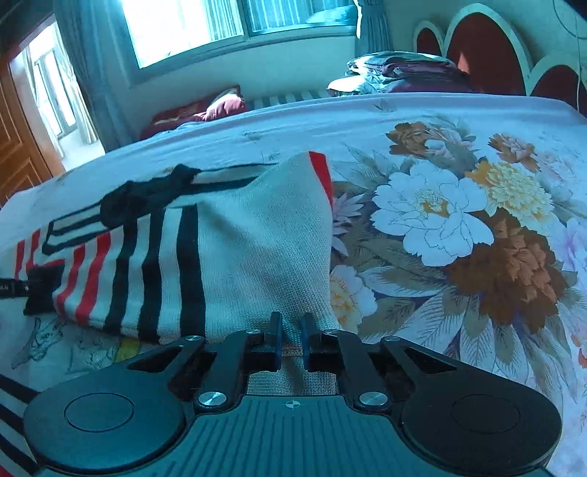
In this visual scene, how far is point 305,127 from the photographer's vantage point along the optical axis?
0.39m

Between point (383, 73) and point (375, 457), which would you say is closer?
point (375, 457)

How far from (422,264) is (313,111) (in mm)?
356

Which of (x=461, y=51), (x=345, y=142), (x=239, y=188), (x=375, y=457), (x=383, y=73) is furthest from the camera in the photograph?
(x=461, y=51)

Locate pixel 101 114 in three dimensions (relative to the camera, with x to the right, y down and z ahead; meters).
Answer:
(-1.328, -0.964, 1.365)

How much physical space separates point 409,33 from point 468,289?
6.562ft

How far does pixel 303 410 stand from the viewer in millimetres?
53

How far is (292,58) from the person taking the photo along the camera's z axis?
57.91 inches

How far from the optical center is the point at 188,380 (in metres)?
0.07

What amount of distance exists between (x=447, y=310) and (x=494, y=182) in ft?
0.62

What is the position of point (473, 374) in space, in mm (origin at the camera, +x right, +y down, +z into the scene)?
(50, 33, 58)

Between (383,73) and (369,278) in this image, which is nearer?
(369,278)

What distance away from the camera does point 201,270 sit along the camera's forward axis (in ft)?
0.65

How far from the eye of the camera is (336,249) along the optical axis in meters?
0.21

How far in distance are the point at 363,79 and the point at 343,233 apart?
3.494 feet

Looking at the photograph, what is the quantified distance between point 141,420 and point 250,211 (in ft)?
0.59

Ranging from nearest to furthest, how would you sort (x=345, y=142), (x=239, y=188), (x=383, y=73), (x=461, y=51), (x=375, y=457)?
1. (x=375, y=457)
2. (x=239, y=188)
3. (x=345, y=142)
4. (x=383, y=73)
5. (x=461, y=51)

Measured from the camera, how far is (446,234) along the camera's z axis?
0.670 ft

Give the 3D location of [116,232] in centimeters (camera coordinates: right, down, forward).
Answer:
(-19.3, -2.4, 25.4)

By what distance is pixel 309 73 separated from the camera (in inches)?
60.56

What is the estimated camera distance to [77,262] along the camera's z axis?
0.755 feet

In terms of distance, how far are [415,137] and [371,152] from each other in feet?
0.27

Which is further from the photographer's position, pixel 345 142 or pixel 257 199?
pixel 345 142
